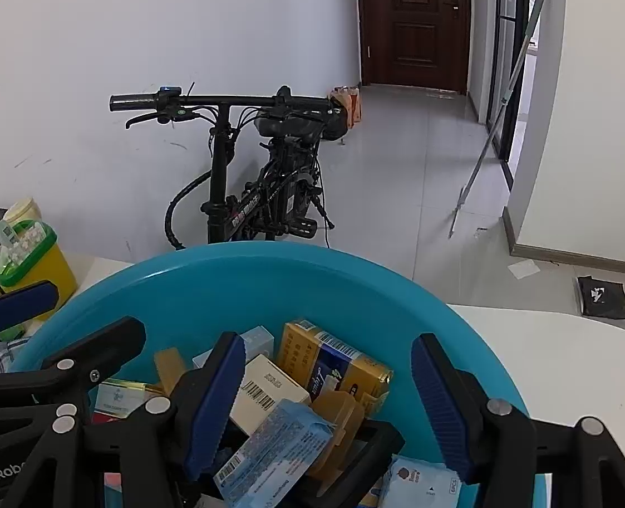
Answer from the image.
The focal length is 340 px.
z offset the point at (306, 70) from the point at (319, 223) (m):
0.38
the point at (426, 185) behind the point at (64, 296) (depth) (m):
1.52
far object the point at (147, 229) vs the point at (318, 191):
point at (318, 191)
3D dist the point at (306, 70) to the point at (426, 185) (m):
1.08
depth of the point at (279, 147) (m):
1.17
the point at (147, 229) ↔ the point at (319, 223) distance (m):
0.86
